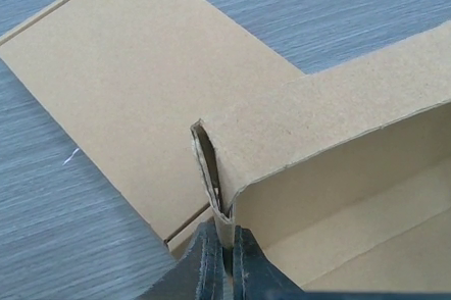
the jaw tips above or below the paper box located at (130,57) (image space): Below.
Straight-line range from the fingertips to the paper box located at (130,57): 16.7 cm.
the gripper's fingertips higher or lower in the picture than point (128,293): Higher.
